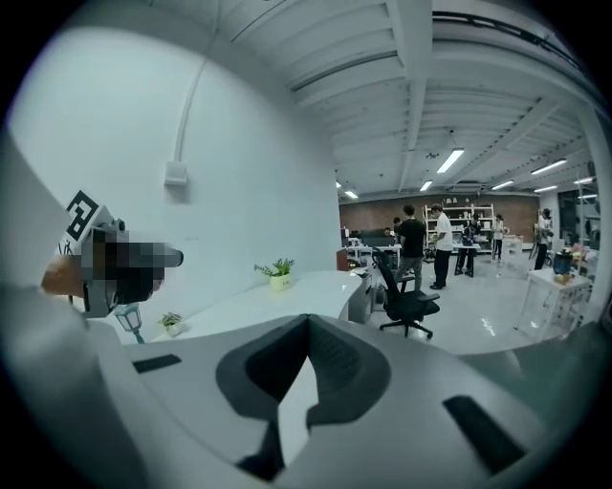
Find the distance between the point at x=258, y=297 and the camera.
66.2 cm.
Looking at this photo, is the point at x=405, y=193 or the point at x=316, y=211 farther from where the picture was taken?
The point at x=405, y=193.
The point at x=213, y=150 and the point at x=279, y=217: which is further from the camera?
The point at x=279, y=217.
